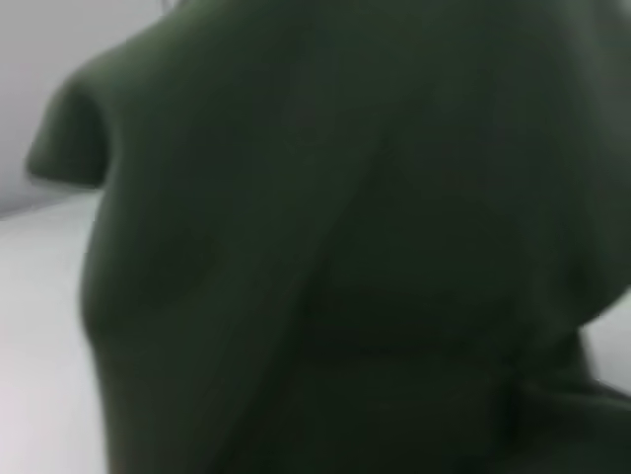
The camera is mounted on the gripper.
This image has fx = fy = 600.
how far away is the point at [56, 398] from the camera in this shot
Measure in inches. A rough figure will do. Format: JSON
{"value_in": 13}
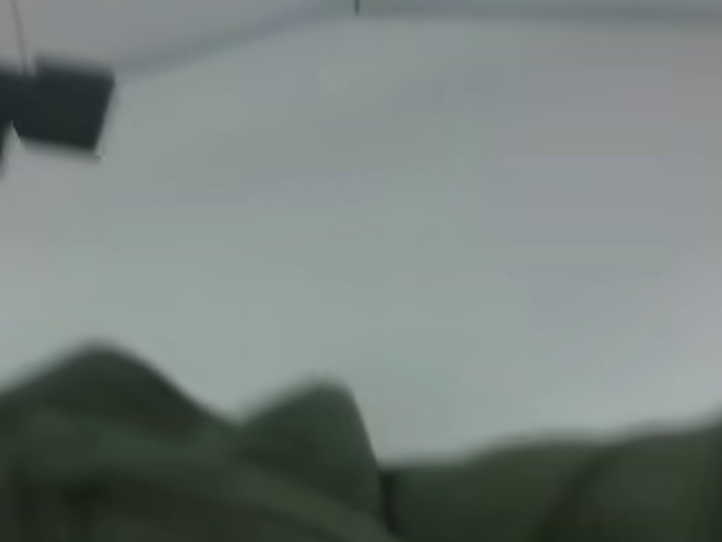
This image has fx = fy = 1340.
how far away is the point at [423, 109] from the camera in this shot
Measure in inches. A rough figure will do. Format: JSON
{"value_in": 35}
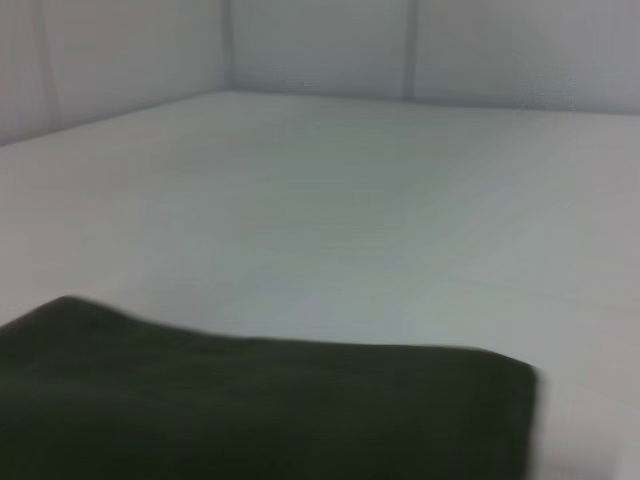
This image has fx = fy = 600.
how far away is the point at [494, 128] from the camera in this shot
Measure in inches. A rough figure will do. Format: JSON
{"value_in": 32}
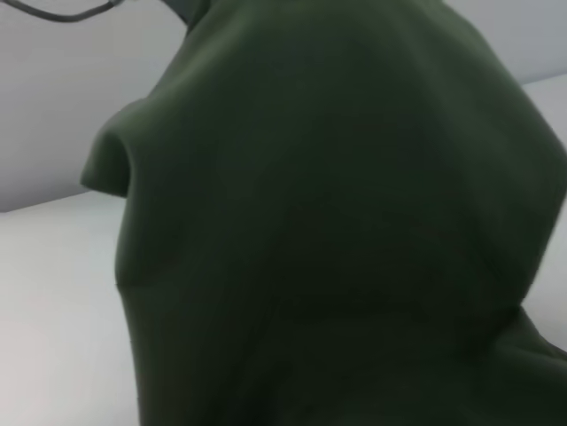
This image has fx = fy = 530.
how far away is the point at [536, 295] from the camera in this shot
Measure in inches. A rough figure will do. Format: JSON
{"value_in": 14}
